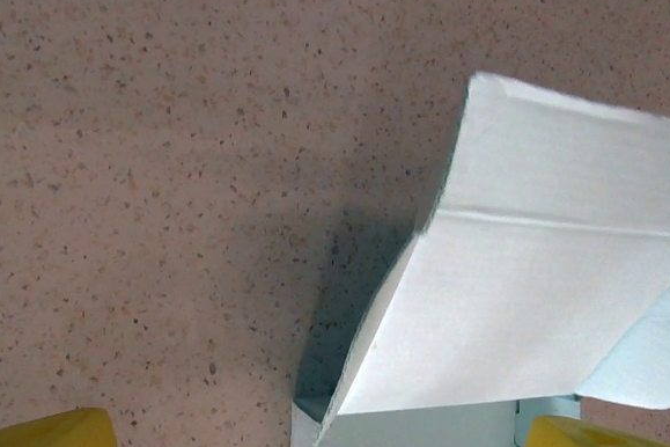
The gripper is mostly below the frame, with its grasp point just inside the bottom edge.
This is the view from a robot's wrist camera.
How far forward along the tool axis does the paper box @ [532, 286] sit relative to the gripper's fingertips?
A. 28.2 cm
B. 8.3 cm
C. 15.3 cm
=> B. 8.3 cm
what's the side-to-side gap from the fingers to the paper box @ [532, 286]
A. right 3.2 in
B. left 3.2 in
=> A. right 3.2 in
